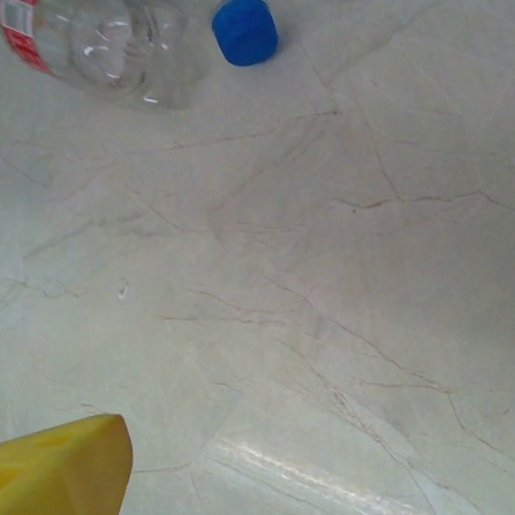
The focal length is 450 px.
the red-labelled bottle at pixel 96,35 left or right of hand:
left
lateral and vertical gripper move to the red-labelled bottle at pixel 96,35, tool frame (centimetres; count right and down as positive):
-11, -8
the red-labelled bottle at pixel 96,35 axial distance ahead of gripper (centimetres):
18
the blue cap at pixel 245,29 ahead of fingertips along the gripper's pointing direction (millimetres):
179
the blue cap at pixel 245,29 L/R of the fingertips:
left
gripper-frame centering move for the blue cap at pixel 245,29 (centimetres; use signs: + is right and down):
-4, -8
